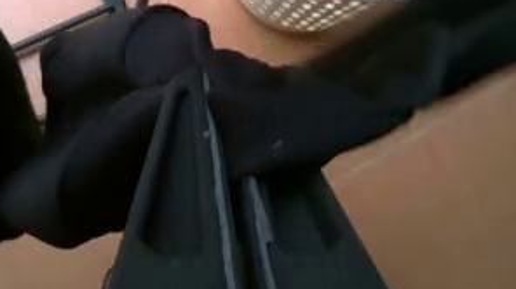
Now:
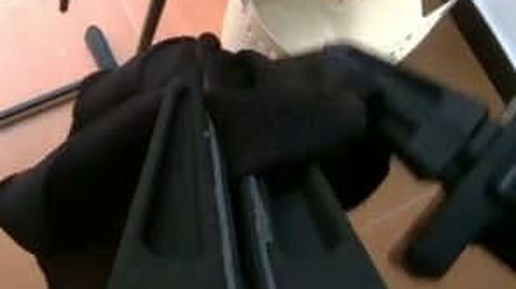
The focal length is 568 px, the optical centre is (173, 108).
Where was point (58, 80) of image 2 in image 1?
[61, 14]
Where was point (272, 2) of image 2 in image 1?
out of view
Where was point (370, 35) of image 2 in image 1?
out of view
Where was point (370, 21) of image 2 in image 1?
out of view
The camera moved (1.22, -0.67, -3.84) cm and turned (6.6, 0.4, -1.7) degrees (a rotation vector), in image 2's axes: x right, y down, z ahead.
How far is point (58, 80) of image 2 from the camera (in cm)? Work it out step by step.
Same point in image 1: (61, 14)
Lens distortion: small
Corrected for the turn = (61, 14) rotated by (-6.6, -0.4, 1.7) degrees = (60, 77)
Disparity in y = 77 - 80 = -3 px, too small to triangulate
Estimated depth ≈ 130.1 cm
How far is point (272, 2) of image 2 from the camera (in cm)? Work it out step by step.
Same point in image 1: out of view, so can't triangulate
Estimated depth ≈ 137.5 cm
